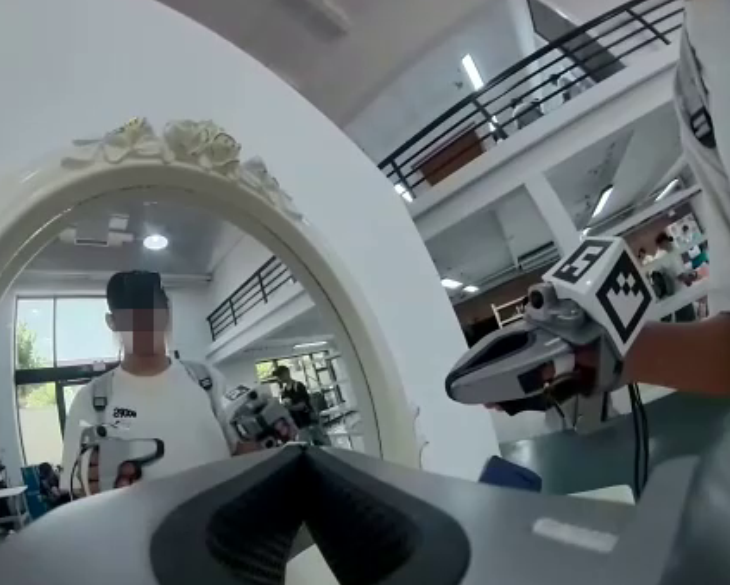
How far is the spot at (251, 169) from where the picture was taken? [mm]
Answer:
310 millimeters
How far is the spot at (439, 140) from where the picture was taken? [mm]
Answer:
3086 millimeters
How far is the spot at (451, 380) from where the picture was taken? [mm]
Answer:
224 millimeters
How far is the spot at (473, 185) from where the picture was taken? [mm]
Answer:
2745 millimeters
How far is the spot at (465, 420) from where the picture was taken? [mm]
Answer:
697 millimeters
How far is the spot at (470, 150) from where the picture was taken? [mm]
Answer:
2884 millimeters
